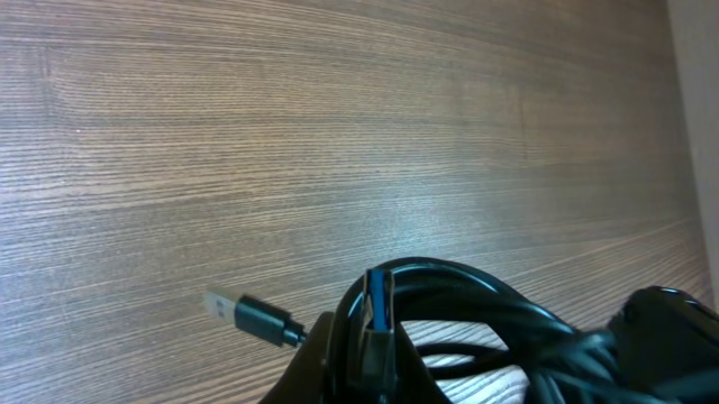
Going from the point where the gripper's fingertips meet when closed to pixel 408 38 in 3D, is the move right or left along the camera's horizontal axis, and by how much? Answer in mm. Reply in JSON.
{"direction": "right", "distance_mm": 49}

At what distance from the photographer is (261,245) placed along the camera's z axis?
0.272 meters

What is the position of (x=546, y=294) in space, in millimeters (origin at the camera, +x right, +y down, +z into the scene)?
(222, 109, 431)

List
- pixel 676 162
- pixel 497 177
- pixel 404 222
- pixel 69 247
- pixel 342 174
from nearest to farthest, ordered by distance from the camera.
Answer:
pixel 69 247, pixel 342 174, pixel 404 222, pixel 497 177, pixel 676 162

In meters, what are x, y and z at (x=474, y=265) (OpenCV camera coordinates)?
(0.118, 0.065, 0.377)

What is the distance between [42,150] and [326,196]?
0.607 ft

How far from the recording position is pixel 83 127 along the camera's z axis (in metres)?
0.225

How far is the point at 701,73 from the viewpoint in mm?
645

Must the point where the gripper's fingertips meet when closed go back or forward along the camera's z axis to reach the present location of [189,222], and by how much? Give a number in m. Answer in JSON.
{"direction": "forward", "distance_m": 0.154}

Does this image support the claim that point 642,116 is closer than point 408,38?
No

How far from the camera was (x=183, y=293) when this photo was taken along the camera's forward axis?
0.800 ft

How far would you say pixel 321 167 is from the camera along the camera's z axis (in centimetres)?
30.2

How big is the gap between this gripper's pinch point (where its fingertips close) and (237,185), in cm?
19.9

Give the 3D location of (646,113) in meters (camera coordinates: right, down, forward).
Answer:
(0.473, -0.147, 0.596)

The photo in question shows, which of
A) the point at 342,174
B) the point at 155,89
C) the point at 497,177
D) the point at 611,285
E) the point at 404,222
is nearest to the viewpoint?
the point at 155,89

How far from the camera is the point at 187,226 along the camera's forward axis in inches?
9.79

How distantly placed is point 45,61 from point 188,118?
8.3 centimetres

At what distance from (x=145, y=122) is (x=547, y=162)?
432 millimetres

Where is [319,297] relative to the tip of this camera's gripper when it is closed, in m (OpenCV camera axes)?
(-0.031, 0.042, 0.195)

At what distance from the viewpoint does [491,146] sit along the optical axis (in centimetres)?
40.5

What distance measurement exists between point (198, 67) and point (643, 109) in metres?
0.672

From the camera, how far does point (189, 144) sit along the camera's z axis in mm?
254

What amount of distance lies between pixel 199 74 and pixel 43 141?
10.3cm

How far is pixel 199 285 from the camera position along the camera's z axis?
0.249m

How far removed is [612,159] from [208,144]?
552 millimetres

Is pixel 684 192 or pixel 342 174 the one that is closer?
pixel 342 174

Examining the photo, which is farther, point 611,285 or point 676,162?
point 676,162
